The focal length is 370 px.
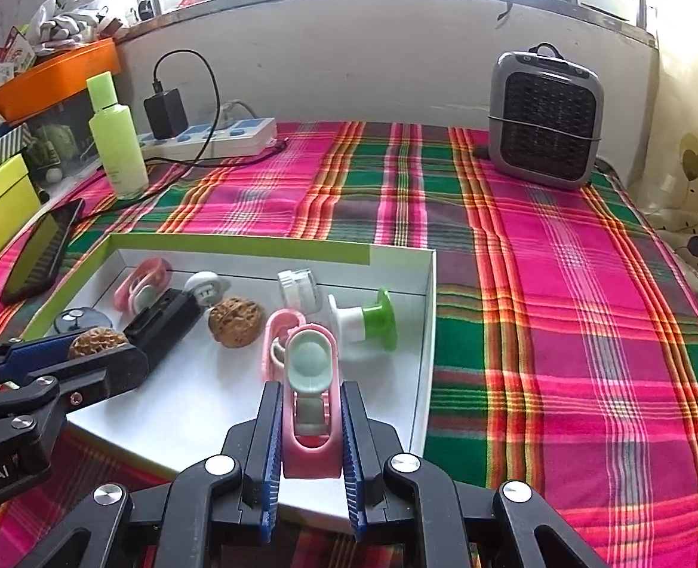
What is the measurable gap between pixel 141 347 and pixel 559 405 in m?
0.23

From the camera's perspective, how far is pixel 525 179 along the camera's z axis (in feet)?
1.13

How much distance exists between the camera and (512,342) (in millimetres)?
197

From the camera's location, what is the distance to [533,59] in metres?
0.27

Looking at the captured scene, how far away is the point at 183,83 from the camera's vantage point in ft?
1.79

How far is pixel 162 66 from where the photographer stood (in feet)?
1.72

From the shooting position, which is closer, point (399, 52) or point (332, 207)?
point (332, 207)

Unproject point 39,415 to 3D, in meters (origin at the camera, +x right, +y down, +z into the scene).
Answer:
(-0.091, 0.039, 0.075)

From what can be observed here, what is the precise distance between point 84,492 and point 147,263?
0.547 ft

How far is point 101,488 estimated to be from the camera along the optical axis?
0.06 metres

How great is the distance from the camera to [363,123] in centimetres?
48.1

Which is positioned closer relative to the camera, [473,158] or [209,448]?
[209,448]

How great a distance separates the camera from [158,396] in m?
0.18

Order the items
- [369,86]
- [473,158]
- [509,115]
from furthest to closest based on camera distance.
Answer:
[369,86] > [473,158] > [509,115]

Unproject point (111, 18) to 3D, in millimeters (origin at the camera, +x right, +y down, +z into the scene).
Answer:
(-393, -481, 416)

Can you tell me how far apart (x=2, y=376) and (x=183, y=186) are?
31.2cm

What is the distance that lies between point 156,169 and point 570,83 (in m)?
0.49

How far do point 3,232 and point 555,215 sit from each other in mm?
663

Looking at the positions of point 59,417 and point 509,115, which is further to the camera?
point 509,115

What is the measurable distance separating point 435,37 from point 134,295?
527 millimetres

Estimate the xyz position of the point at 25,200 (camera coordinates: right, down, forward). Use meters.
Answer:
(-0.465, -0.132, 0.371)

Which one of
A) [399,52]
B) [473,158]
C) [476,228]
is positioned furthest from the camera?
[399,52]

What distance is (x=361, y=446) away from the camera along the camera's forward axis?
8.5cm
